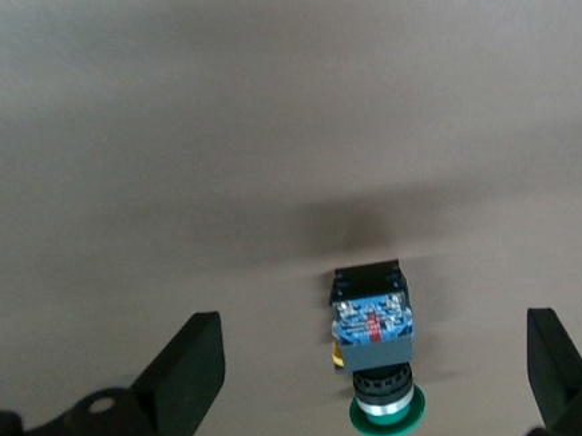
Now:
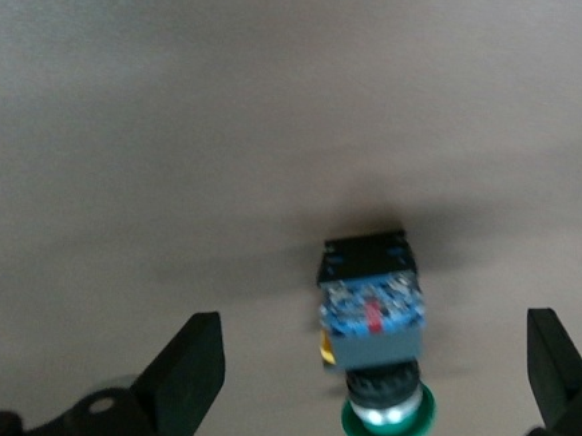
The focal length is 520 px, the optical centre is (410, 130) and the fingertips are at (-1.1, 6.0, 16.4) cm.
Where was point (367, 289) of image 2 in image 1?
[368, 307]
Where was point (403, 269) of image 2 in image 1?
[396, 291]
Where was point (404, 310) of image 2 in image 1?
[397, 323]
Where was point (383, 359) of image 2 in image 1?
[381, 362]
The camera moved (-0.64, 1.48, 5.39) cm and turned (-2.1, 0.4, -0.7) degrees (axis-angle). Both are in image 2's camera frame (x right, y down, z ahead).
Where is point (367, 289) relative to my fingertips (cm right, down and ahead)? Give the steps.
Match in image 1: (368, 307)
Lens distortion: small
Without the rotation = (368, 307) rotated by (2.1, -0.4, 0.7) degrees = (363, 286)
Disparity in x = 363 − 367 = -4 px, too small to triangulate
Depth ≈ 17.6 cm
Right of the camera = (x − centre x) × depth / focal length = (367 − 410) × 17.6 / 520 = -1.5 cm
Down from the camera = (y − centre y) × depth / focal length = (289 − 130) × 17.6 / 520 = 5.4 cm
From the fingertips = (right, down, depth) − fingertips = (-1.5, 5.4, 17.6) − (-1.1, 6.0, 16.4) = (-0.4, -0.6, 1.2) cm
Between the fingers? maybe
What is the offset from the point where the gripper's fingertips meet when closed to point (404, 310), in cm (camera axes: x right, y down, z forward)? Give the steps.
Match in image 1: (397, 323)
Lens distortion: small
Without the rotation = (397, 323) rotated by (2.1, -0.4, 0.7) degrees = (391, 301)
Disparity in x = 391 − 404 = -13 px
Pixels from centre = 391 − 410 = -19 px
Depth = (focal length × move right − pixels from centre × move ahead) / disparity = (520 × (-0.64) − (-19) × 5.39) / (-13) = (-332.8 − (-102.41)) / (-13) = -230.39 / (-13) = 17.7 cm
Right of the camera = (x − centre x) × depth / focal length = (404 − 410) × 17.7 / 520 = -0.2 cm
Down from the camera = (y − centre y) × depth / focal length = (310 − 130) × 17.7 / 520 = 6.1 cm
From the fingertips = (right, down, depth) − fingertips = (-0.2, 6.1, 17.7) − (-1.1, 6.0, 16.4) = (0.9, 0.1, 1.3) cm
Between the fingers? maybe
